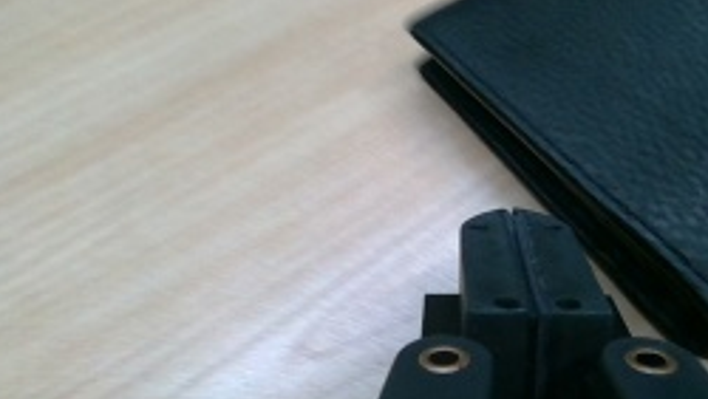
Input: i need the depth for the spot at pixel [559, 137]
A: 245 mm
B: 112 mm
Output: B: 112 mm
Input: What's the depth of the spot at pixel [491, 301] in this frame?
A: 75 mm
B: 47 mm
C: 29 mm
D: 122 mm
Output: A: 75 mm
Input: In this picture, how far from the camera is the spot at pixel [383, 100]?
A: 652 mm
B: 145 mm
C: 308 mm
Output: B: 145 mm
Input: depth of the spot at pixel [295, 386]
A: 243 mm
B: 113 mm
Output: B: 113 mm
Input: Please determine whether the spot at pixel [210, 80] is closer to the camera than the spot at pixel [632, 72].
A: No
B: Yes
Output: A: No
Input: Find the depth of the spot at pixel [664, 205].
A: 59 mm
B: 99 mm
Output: B: 99 mm
